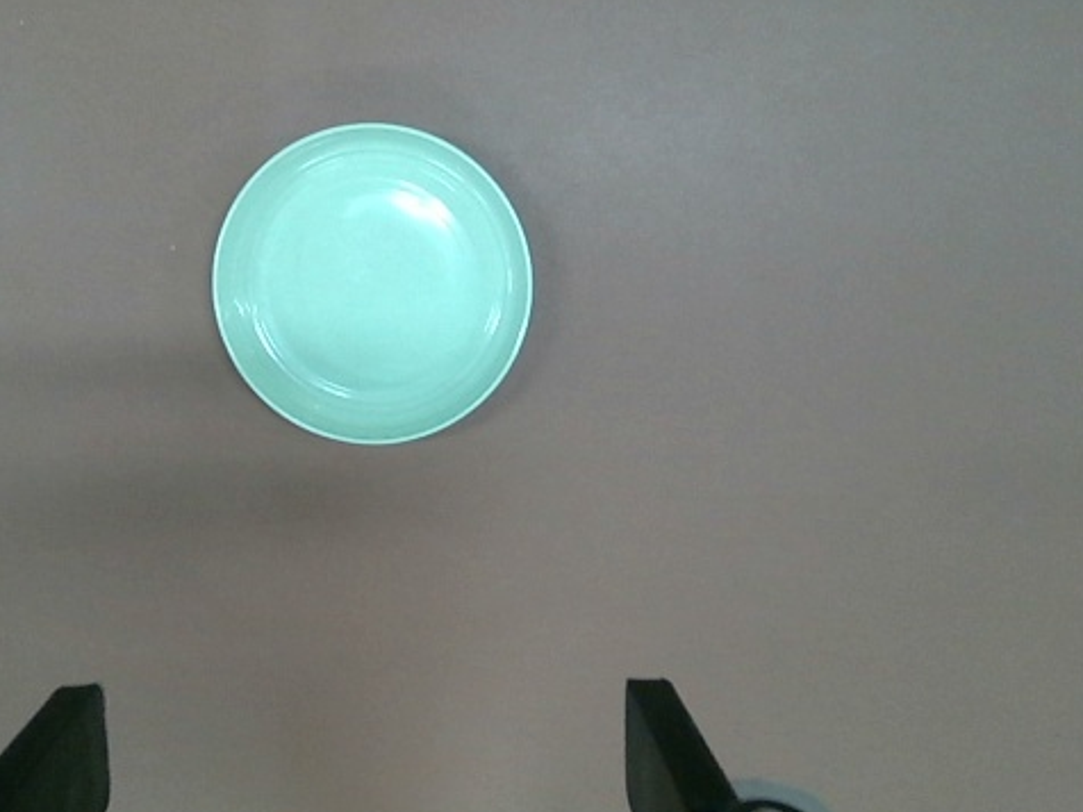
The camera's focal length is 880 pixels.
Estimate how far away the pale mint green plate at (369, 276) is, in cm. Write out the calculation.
Real size ≈ 19.5 cm
Opposite edges: (373, 126), (373, 442)
Apparent size = 442 - 126 = 316 px
Distance = focal length * real size / apparent size = 880 * 19.5 / 316 = 54.3 cm
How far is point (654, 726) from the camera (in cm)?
12.9
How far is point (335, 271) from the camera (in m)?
0.561
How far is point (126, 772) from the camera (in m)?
0.630
